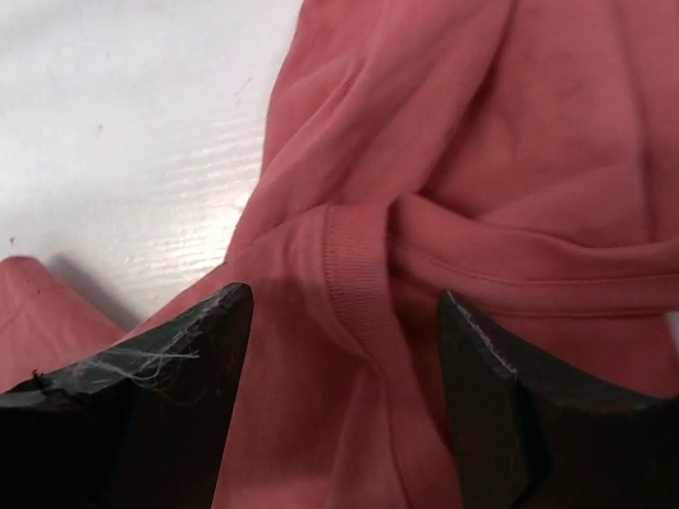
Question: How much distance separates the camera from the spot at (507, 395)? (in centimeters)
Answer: About 7.3 centimeters

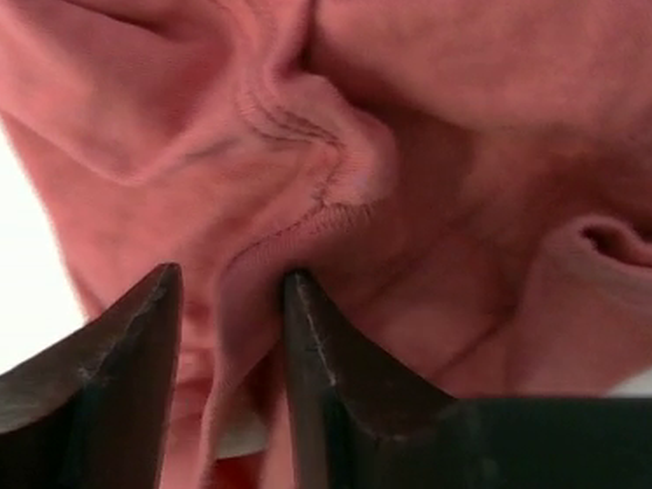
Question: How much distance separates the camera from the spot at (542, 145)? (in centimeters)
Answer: About 12.4 centimeters

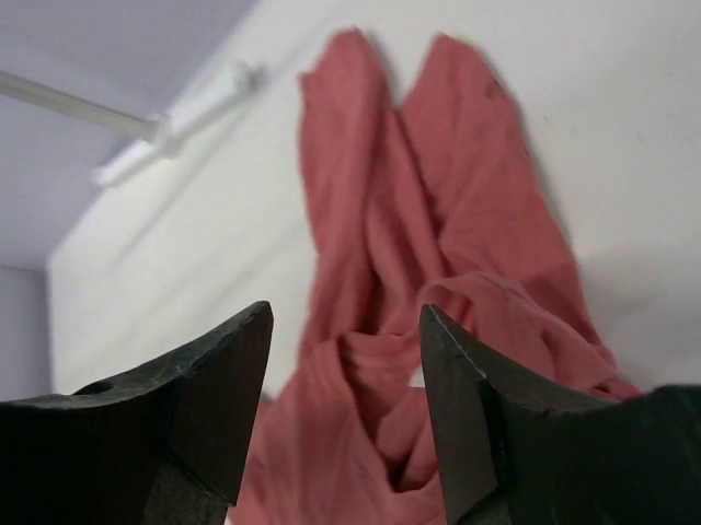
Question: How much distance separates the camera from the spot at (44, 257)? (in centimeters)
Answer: About 83.9 centimeters

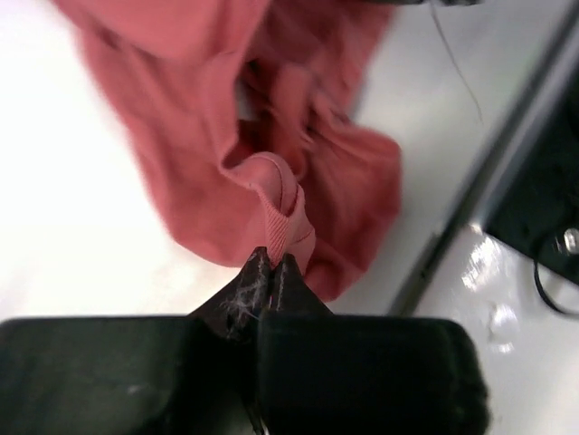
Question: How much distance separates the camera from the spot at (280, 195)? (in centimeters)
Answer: About 14.6 centimeters

